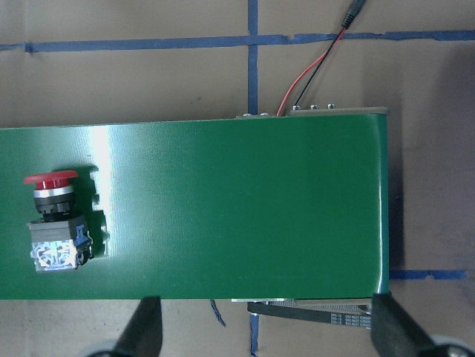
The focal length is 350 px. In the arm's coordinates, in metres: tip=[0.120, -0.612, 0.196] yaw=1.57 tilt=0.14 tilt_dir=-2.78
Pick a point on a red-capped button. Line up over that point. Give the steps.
Red-capped button: at (58, 178)
Going straight down, the gripper lands at: (261, 249)
Offset right in the image ≈ -0.166 m
Offset up in the image ≈ 0.063 m
Image right, in the arm's axes = (cos(yaw), sin(yaw)) = (cos(1.57), sin(1.57)) = (0.001, 1.000)
Image up, in the arm's axes = (-sin(yaw), cos(yaw)) = (-1.000, 0.001)
Move = offset right · image right + offset up · image up = -0.166 · (0.001, 1.000) + 0.063 · (-1.000, 0.001) = (-0.063, -0.166) m
New position = tip + move = (0.120, -0.612) + (-0.063, -0.166) = (0.057, -0.778) m
Distance to move = √((-0.063)² + (-0.166)²) = 0.178 m
Lined up before moving (within 0.02 m)? 0.178 ≥ 0.02, so no
